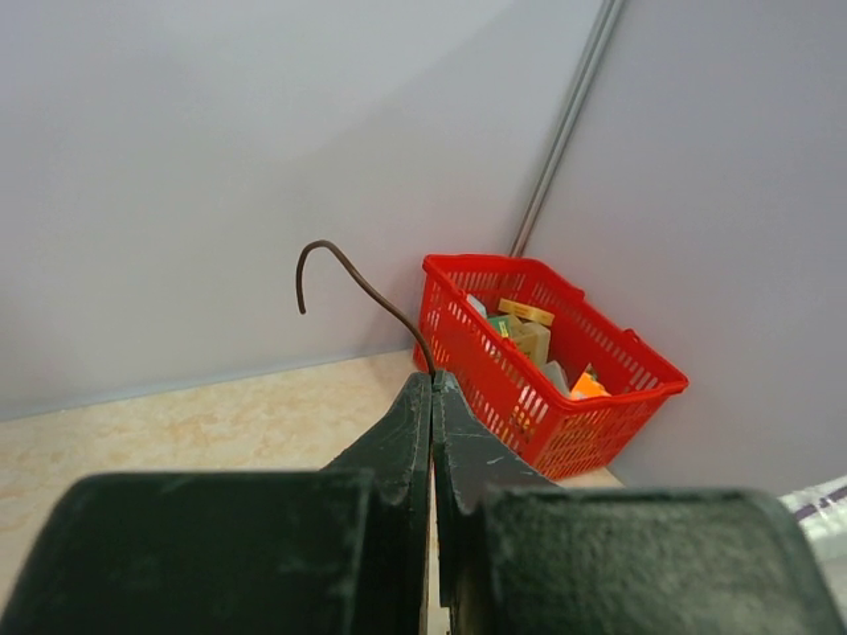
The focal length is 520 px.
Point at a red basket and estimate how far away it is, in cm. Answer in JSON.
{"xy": [565, 437], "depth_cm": 80.0}
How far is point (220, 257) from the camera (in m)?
0.788
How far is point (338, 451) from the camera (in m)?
0.851
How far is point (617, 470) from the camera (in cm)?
102.9
